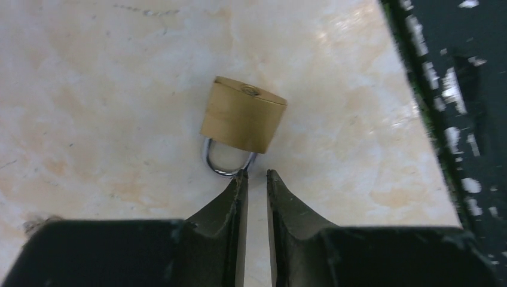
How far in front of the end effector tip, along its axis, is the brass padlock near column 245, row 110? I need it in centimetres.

Still 1.1 centimetres.

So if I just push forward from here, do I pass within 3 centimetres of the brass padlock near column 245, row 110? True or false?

False.

